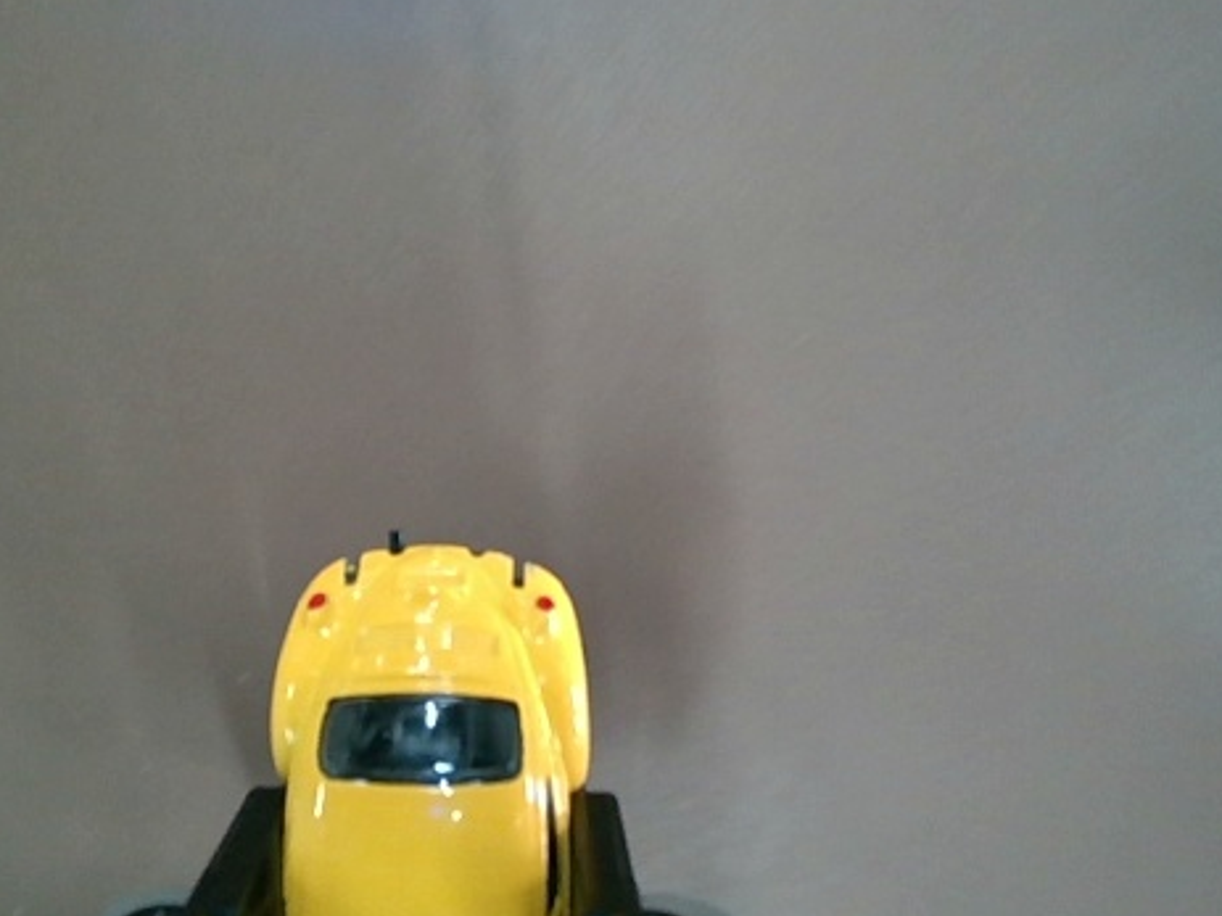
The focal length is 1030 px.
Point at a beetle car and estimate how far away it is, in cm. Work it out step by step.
Position in the image: (431, 745)
Edges: (286, 824), (568, 824)
Size in the image = 568 - 286 = 282 px
Physical size ~ 3.8 cm
Depth = focal length * physical size / size in the image = 1030 * 3.8 / 282 = 13.9 cm
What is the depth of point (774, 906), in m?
0.18
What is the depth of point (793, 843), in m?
0.18
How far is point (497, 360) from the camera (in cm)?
16.8
